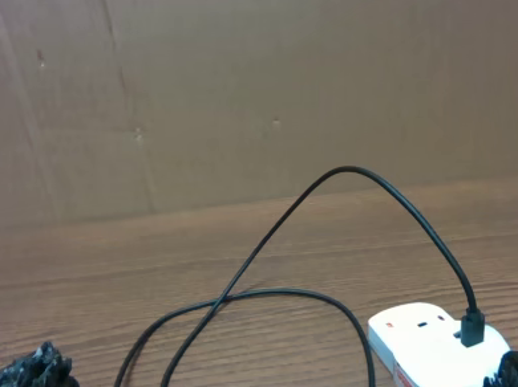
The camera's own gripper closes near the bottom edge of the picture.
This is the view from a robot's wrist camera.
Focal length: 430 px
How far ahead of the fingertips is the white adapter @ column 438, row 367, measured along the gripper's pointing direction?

135 millimetres

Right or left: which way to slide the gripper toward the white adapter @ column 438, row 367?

right

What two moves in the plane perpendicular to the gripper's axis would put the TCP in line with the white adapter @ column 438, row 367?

94 millimetres to the right, 127 millimetres down

